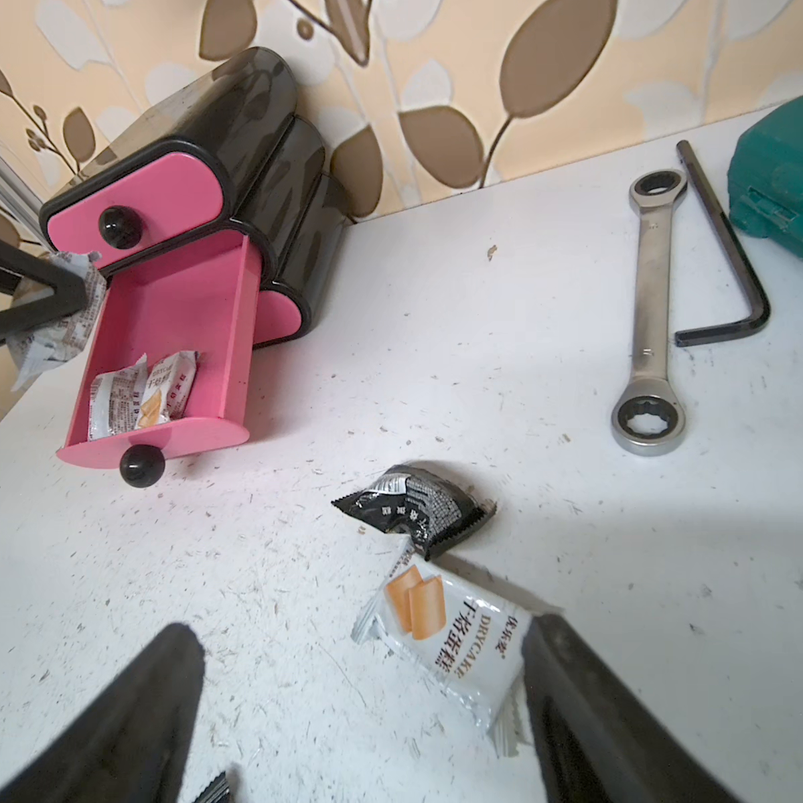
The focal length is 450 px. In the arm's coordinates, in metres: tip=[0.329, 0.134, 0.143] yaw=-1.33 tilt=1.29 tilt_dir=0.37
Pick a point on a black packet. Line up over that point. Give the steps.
Black packet: pixel (417, 505)
Going straight down, the gripper lands at: (500, 767)
Gap right in the image ≈ -0.014 m
Gap up in the image ≈ 0.100 m
Image right, in the arm's axes = (cos(yaw), sin(yaw)) = (cos(-1.33), sin(-1.33)) = (0.238, -0.971)
Image up, in the arm's axes = (-sin(yaw), cos(yaw)) = (0.971, 0.238)
Move = gap right × image right + gap up × image up = -0.014 × (0.238, -0.971) + 0.100 × (0.971, 0.238) = (0.094, 0.037) m
Target = tip + move = (0.329, 0.134) + (0.094, 0.037) = (0.423, 0.171) m
Length of the move = √(0.094² + 0.037²) = 0.101 m
Already lined up (within 0.02 m)? 0.101 ≥ 0.02, so no
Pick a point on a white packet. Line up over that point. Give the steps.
White packet: pixel (439, 620)
Going straight down, the gripper lands at: (500, 767)
Gap right in the image ≈ -0.013 m
Gap up in the image ≈ 0.051 m
Image right, in the arm's axes = (cos(yaw), sin(yaw)) = (cos(-1.33), sin(-1.33)) = (0.238, -0.971)
Image up, in the arm's axes = (-sin(yaw), cos(yaw)) = (0.971, 0.238)
Move = gap right × image right + gap up × image up = -0.013 × (0.238, -0.971) + 0.051 × (0.971, 0.238) = (0.046, 0.025) m
Target = tip + move = (0.329, 0.134) + (0.046, 0.025) = (0.375, 0.159) m
Length of the move = √(0.046² + 0.025²) = 0.052 m
Already lined up (within 0.02 m)? 0.052 ≥ 0.02, so no
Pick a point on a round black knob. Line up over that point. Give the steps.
Round black knob: pixel (144, 458)
Going straight down, the gripper lands at: (500, 767)
Gap right in the image ≈ -0.206 m
Gap up in the image ≈ 0.171 m
Image right, in the arm's axes = (cos(yaw), sin(yaw)) = (cos(-1.33), sin(-1.33)) = (0.238, -0.971)
Image up, in the arm's axes = (-sin(yaw), cos(yaw)) = (0.971, 0.238)
Move = gap right × image right + gap up × image up = -0.206 × (0.238, -0.971) + 0.171 × (0.971, 0.238) = (0.117, 0.241) m
Target = tip + move = (0.329, 0.134) + (0.117, 0.241) = (0.446, 0.375) m
Length of the move = √(0.117² + 0.241²) = 0.268 m
Already lined up (within 0.02 m)? 0.268 ≥ 0.02, so no
